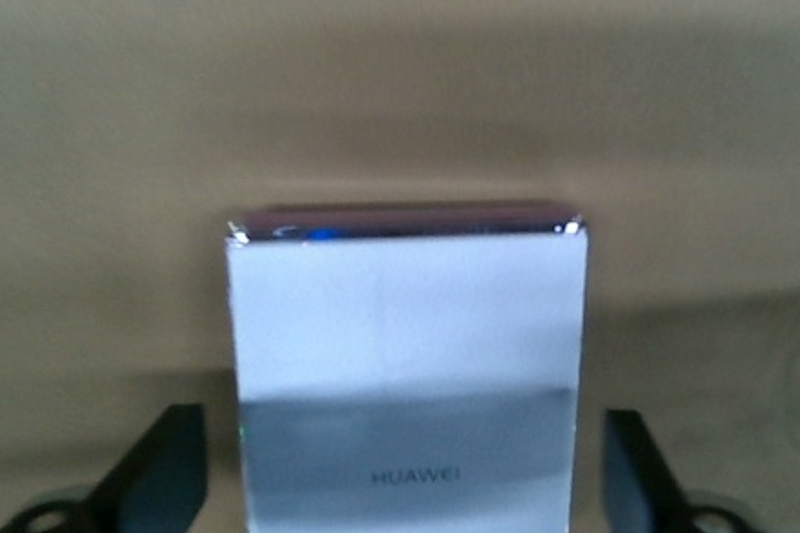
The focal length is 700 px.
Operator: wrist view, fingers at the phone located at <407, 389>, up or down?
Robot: Up.
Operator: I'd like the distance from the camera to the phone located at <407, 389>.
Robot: Approximately 0.149 m.
